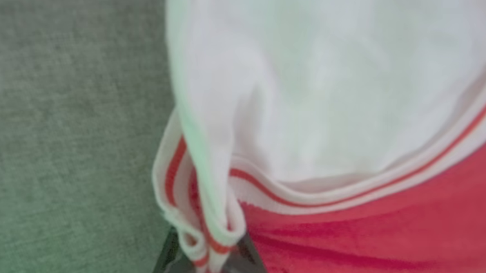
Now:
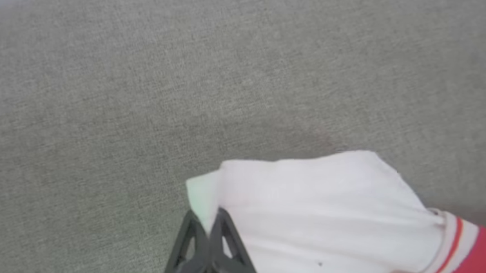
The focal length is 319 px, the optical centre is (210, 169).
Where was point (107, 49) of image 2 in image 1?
out of view
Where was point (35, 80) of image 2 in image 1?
out of view
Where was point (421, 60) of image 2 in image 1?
out of view
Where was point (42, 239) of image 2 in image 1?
out of view
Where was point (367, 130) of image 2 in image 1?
out of view
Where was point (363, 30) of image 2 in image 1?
out of view
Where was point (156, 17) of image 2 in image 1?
out of view
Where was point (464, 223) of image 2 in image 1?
out of view
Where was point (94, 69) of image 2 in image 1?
out of view
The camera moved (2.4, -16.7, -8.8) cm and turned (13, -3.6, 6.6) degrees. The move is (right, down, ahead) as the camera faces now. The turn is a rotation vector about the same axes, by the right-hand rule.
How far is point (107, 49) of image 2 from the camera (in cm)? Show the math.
Match in image 1: out of view, so can't triangulate
Depth ≈ 20.7 cm
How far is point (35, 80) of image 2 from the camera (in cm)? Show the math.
Match in image 1: out of view, so can't triangulate
Depth ≈ 20.3 cm
